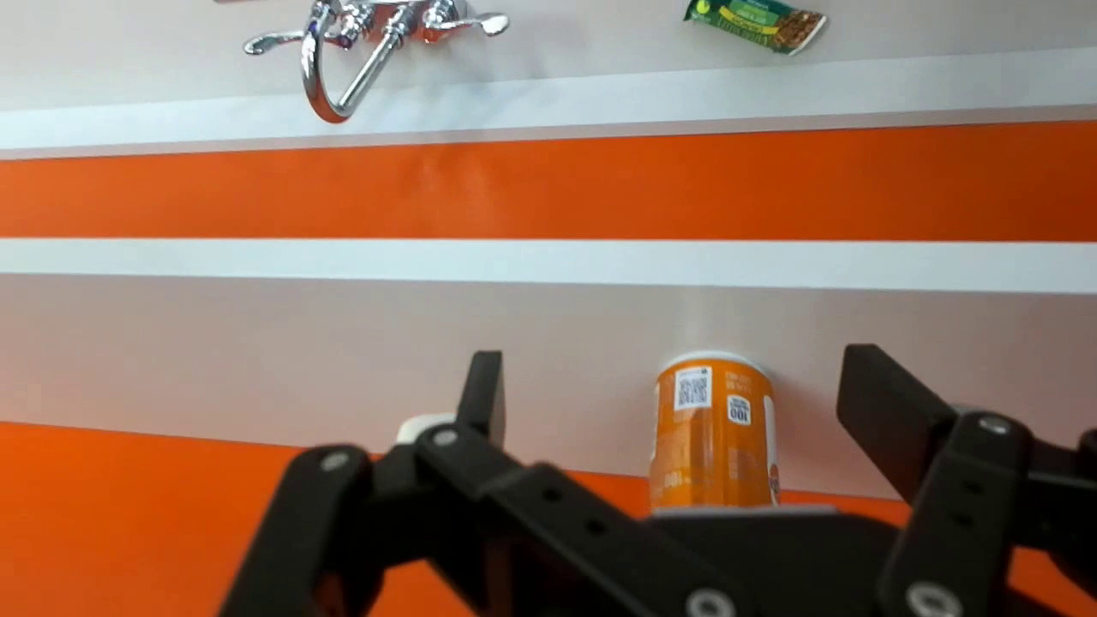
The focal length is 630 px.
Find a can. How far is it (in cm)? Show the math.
Location: (712, 437)
Edge pixels: (655, 433), (775, 429)
Span in pixels = sqrt((775 - 655)^2 + (433 - 429)^2) = 120 px
Actual span ≈ 5.3 cm
Distance = focal length * actual span / span in pixels = 630 * 5.3 / 120 = 27.8 cm
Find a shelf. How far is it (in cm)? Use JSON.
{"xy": [256, 342], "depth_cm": 35.7}
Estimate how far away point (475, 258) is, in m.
0.29
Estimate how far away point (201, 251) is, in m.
0.33
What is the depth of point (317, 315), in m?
0.33
